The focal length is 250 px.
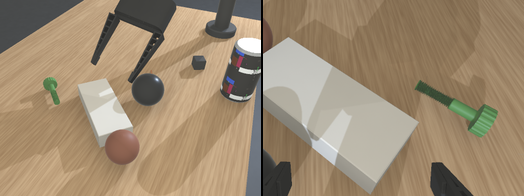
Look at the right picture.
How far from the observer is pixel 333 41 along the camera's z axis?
287 millimetres

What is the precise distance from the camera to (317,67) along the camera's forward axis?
0.718ft

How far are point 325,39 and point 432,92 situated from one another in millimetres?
137

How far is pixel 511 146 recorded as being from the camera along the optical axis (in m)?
0.255

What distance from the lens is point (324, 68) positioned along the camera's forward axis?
0.220 metres

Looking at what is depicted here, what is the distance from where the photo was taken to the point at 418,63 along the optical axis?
0.965ft

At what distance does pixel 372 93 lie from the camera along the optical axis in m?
0.215

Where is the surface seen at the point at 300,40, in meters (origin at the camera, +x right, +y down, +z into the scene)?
(-0.108, -0.068, 0.276)

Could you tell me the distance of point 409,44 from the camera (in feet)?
1.018

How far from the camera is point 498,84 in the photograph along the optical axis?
0.985ft

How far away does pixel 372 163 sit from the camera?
0.180m

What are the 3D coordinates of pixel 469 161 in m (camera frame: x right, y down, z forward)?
(0.065, 0.055, 0.236)

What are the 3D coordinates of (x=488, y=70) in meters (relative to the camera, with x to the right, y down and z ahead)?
(0.107, -0.033, 0.311)
